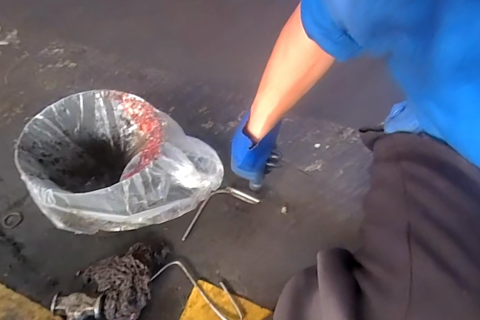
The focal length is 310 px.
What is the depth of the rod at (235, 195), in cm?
74.9
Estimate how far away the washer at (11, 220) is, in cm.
72.4
